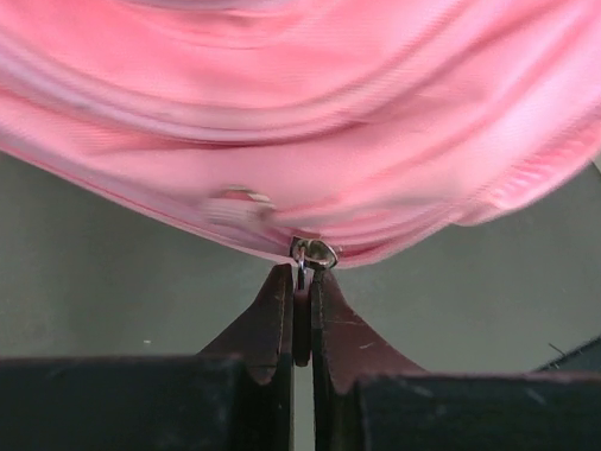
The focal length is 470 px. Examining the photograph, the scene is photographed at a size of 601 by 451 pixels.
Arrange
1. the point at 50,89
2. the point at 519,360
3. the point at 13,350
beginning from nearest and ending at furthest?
the point at 50,89
the point at 13,350
the point at 519,360

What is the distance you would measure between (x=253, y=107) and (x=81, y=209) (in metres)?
0.132

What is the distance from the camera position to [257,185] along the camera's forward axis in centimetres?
11.9

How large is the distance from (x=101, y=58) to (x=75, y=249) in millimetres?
126

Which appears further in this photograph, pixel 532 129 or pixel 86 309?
pixel 86 309

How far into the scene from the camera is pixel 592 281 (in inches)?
13.11

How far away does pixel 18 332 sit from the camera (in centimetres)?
20.1

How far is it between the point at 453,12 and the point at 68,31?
93 millimetres

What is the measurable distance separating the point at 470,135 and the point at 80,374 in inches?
4.47

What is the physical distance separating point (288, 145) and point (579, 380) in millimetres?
95

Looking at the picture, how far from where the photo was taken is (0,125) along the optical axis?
0.108 metres

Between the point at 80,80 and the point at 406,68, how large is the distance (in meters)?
0.080

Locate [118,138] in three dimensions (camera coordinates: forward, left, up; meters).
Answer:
(0.116, 0.046, 0.022)

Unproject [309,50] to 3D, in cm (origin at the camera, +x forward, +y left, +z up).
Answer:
(11.9, -0.2, 4.5)

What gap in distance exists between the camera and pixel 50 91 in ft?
0.351

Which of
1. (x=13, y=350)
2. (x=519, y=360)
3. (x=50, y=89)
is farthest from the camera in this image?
(x=519, y=360)

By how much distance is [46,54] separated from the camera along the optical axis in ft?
0.346

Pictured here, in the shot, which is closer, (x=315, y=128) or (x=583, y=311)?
(x=315, y=128)

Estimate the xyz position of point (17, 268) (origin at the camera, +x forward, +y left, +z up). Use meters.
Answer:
(0.201, 0.124, -0.019)

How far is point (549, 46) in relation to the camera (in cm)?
11.8

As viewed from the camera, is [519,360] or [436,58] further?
[519,360]

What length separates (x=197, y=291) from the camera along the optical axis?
23.0cm

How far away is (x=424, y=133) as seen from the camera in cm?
12.3
